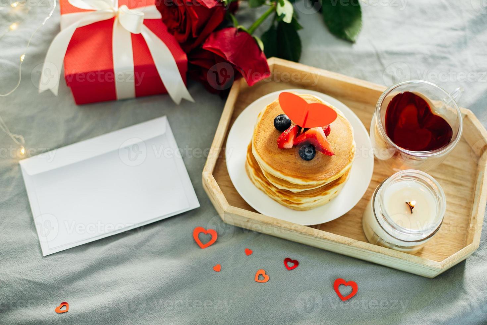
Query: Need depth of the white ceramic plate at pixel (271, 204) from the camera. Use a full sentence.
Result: The distance from the camera to the white ceramic plate at pixel (271, 204) is 668 millimeters.
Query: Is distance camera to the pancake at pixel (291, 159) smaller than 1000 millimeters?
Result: yes
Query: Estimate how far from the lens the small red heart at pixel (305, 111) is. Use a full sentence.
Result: From where the picture was taken, the small red heart at pixel (305, 111) is about 610 millimeters away.
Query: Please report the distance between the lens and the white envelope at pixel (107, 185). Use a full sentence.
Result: As far as I can tell, the white envelope at pixel (107, 185) is 709 millimeters from the camera.
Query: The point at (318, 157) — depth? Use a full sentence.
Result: In camera coordinates, the point at (318, 157) has a depth of 629 millimeters.
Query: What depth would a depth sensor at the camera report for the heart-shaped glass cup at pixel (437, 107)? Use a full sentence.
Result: Relative to the camera, the heart-shaped glass cup at pixel (437, 107) sits at a depth of 673 millimeters.
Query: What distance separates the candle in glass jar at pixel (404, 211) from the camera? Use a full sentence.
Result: The z-distance from the camera to the candle in glass jar at pixel (404, 211) is 644 millimeters.
